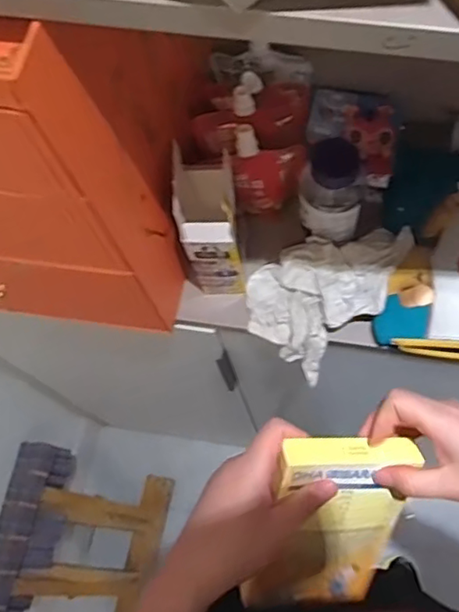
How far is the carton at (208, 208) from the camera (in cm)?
58.2
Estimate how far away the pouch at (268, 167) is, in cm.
60.3
